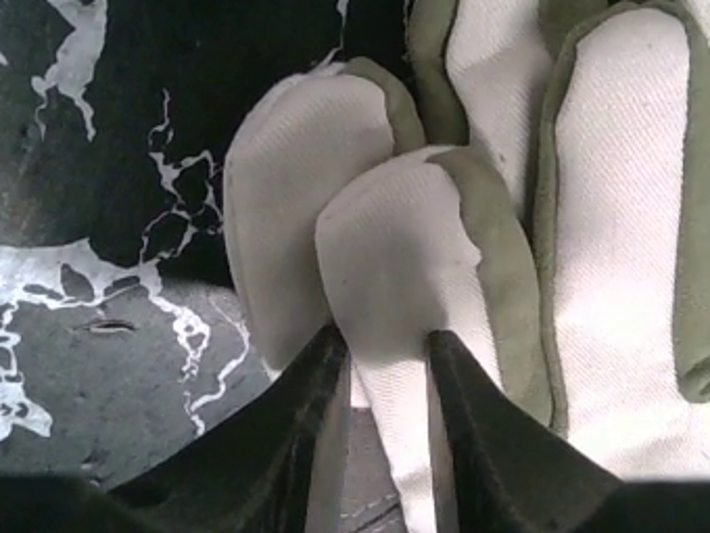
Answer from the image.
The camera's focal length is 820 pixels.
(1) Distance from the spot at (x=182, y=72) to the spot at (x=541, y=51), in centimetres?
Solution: 5.4
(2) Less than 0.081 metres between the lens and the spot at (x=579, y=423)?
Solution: Nope
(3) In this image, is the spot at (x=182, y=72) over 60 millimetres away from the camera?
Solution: Yep
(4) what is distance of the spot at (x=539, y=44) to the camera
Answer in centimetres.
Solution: 12.0
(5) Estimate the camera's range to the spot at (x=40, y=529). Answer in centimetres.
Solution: 3.4
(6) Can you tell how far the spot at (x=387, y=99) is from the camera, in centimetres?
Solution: 11.8
